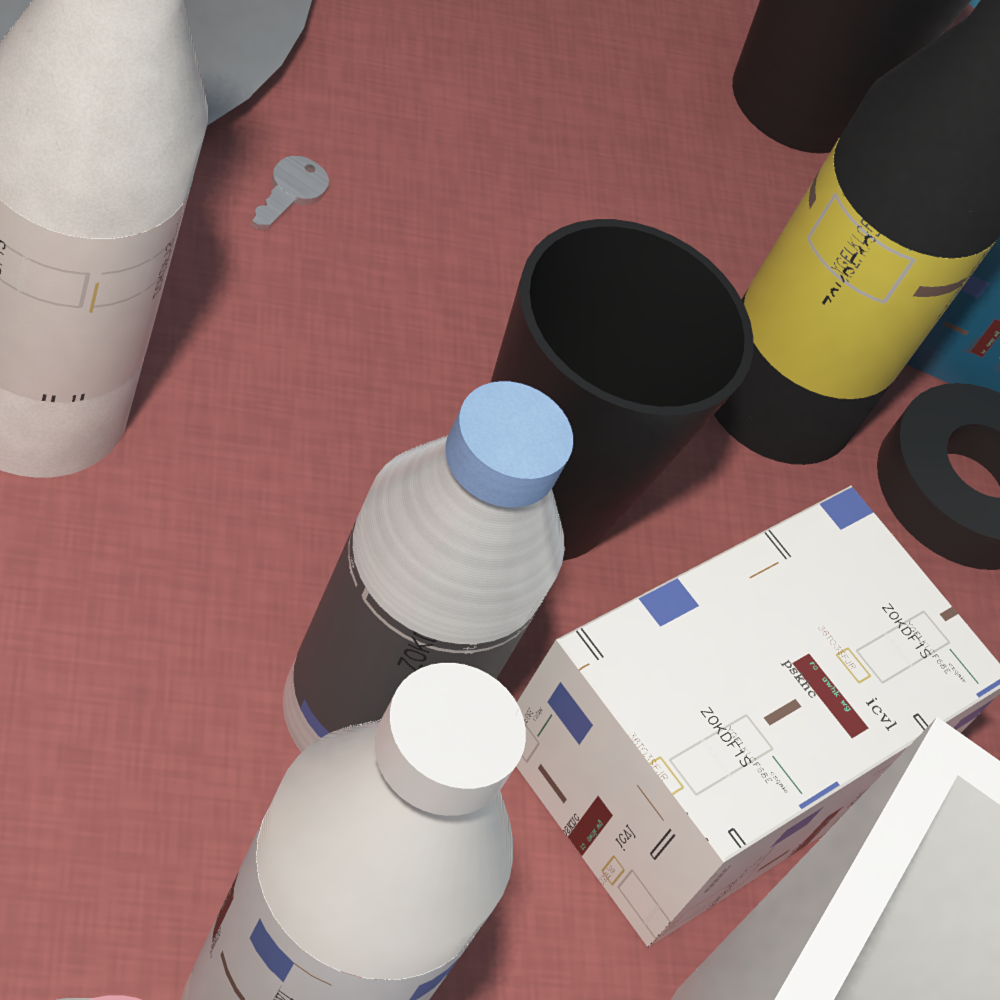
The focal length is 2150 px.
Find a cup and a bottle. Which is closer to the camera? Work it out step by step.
Cup: at (629, 347), depth ~ 69.9 cm
Bottle: at (437, 562), depth ~ 55.5 cm
Depths: 55.5 < 69.9
Closer: bottle
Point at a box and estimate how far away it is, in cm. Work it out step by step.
Pixel: (744, 708)
Opposite edges: (562, 829), (920, 569)
Span in pixels = sqrt((920 - 562)**2 + (829 - 569)**2) = 442 px
True span ~ 13.8 cm
Distance = focal length * true span / span in pixels = 2150 * 13.8 / 442 = 67.1 cm
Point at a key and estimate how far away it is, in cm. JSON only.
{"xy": [291, 189], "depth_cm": 76.3}
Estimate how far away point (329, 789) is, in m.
0.477
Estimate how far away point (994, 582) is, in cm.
76.2
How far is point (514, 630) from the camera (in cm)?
58.0
